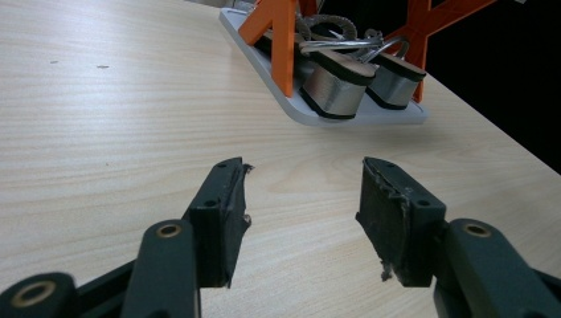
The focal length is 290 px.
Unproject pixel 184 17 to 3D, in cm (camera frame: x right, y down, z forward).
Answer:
(-12.7, -18.7, 37.9)

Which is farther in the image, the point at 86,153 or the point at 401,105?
the point at 401,105

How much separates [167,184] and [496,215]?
0.34 metres

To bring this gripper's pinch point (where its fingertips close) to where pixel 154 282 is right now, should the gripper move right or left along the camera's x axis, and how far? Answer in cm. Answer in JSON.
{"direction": "left", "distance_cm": 3.3}

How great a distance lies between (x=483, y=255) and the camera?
0.06m

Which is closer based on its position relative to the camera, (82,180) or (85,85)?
(82,180)

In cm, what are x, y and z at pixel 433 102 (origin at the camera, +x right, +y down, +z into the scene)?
(26.3, -9.7, 49.0)

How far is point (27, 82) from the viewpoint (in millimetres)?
200

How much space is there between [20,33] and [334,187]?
0.29 m

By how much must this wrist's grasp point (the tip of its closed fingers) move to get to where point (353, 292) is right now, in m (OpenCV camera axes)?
(0.036, 0.075, 0.063)

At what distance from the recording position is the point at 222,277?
0.08 m

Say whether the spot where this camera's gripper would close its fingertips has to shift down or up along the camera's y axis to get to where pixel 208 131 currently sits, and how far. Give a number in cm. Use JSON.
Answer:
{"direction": "up", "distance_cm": 3.0}

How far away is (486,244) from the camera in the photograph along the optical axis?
0.06m

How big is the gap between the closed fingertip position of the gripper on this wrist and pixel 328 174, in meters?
0.14

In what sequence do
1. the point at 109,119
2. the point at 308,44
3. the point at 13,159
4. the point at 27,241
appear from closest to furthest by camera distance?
the point at 27,241 → the point at 13,159 → the point at 109,119 → the point at 308,44

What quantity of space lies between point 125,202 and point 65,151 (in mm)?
51

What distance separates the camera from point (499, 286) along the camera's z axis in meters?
0.05

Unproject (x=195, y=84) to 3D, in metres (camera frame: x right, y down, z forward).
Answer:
(-0.082, -0.072, 0.275)

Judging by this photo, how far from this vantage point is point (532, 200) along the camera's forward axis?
0.36m

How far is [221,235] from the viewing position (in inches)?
2.88

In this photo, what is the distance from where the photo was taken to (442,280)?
0.07m

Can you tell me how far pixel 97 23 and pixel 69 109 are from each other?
0.14 metres

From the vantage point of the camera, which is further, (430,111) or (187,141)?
(430,111)

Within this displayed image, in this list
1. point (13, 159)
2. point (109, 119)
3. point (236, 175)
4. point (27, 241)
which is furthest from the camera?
point (109, 119)

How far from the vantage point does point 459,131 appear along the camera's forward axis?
440mm

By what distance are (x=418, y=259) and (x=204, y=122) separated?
20.2 cm

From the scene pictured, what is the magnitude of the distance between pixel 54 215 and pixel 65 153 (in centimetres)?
4.5
